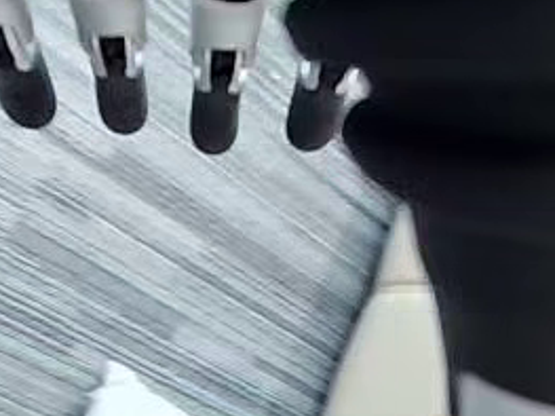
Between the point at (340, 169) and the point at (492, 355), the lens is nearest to the point at (492, 355).
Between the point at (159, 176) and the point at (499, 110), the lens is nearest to the point at (499, 110).
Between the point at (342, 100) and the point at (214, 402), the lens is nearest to the point at (342, 100).
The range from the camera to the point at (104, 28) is 148 millimetres.
